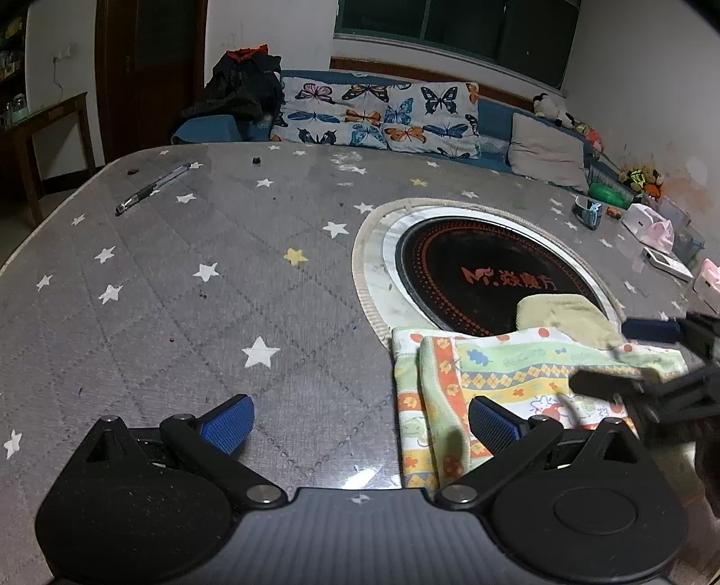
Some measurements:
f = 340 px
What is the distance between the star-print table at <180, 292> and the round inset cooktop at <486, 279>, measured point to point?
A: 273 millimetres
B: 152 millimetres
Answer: A
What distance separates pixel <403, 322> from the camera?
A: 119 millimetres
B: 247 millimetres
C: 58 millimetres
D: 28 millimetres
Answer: B
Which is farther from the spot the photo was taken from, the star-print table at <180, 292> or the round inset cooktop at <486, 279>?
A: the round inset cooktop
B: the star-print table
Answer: A
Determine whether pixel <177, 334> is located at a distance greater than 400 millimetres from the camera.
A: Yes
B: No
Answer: B
